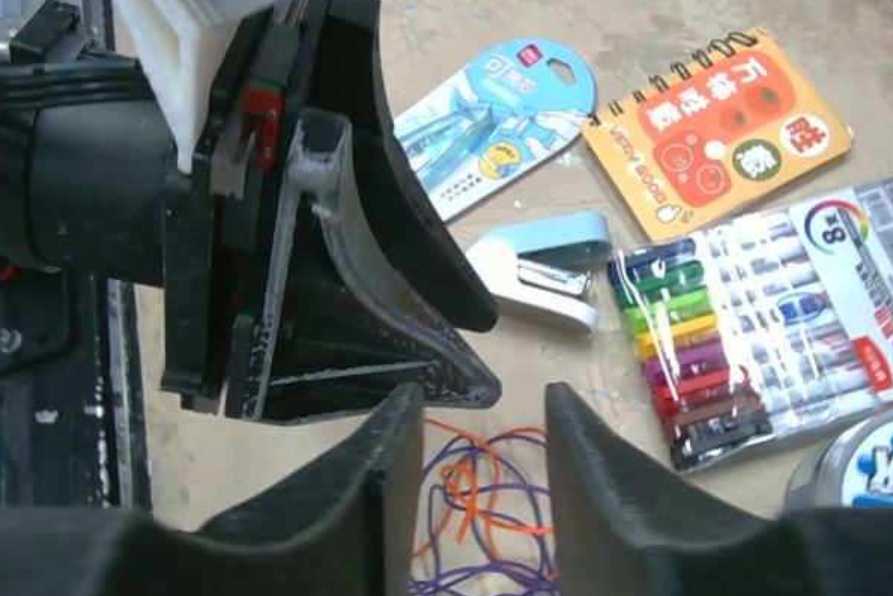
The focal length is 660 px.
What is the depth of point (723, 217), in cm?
30.1
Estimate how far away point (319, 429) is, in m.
0.319
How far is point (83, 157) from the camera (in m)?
0.143
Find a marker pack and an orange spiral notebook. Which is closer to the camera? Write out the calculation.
Marker pack: at (808, 312), depth ≈ 27.3 cm
Orange spiral notebook: at (728, 128), depth ≈ 31.1 cm
Compare the depths: 27.3 < 31.1
Closer: marker pack
